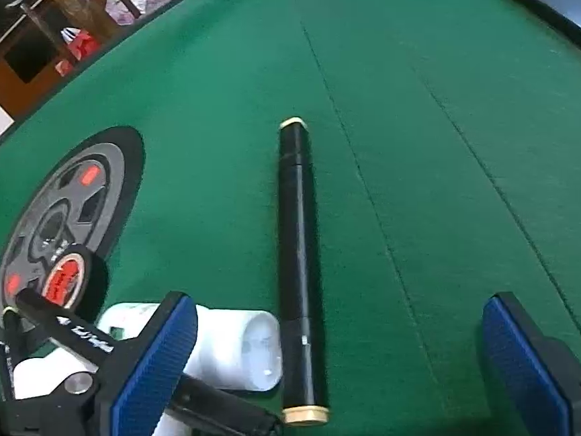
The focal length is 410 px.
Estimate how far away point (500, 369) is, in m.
0.10
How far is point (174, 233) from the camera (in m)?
0.21
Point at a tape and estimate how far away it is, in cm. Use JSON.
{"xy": [75, 277], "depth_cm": 20.4}
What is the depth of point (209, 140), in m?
0.26
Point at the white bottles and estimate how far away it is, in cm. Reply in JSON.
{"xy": [236, 347], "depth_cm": 12.0}
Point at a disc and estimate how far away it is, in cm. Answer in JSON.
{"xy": [65, 220], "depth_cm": 28.2}
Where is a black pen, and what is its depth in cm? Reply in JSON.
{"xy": [297, 267], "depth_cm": 15.0}
